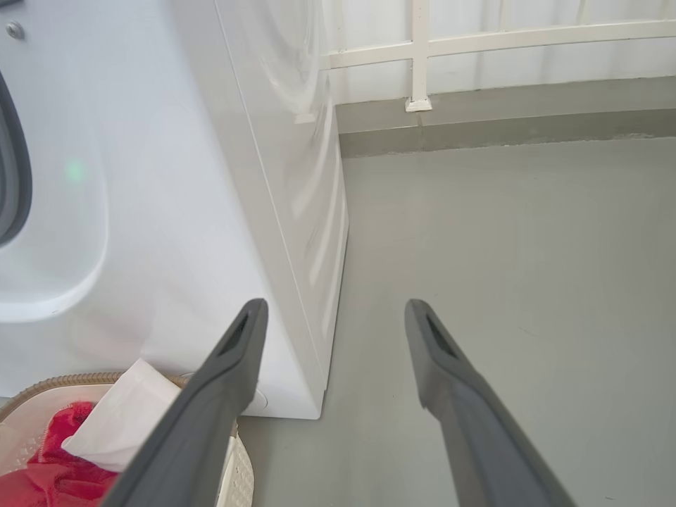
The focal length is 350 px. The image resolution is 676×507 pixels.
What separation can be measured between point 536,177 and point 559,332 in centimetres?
48.3

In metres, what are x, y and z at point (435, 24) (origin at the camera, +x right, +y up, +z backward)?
(0.273, 0.646, -1.024)

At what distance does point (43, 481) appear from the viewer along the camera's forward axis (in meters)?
0.278

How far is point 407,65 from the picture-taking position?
3.611 feet

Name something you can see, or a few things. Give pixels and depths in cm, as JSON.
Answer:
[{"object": "white railing", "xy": [508, 42], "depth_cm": 98.0}, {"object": "gasket", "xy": [8, 176], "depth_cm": 24.7}]

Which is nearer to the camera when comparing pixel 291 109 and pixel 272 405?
pixel 291 109

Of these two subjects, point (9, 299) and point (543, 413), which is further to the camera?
point (543, 413)

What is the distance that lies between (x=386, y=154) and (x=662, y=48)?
2.856ft

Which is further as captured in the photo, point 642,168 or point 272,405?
point 642,168

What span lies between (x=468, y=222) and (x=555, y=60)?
718mm

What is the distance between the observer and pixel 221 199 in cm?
22.3

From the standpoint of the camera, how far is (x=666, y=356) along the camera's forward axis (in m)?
0.478

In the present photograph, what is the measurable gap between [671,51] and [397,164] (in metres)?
0.888

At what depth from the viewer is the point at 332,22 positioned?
3.387 feet

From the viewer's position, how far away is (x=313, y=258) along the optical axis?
0.426 m

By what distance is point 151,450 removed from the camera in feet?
0.187

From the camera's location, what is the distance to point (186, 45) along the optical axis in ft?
0.568

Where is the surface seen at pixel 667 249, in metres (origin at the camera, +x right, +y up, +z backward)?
(0.605, 0.008, -0.638)
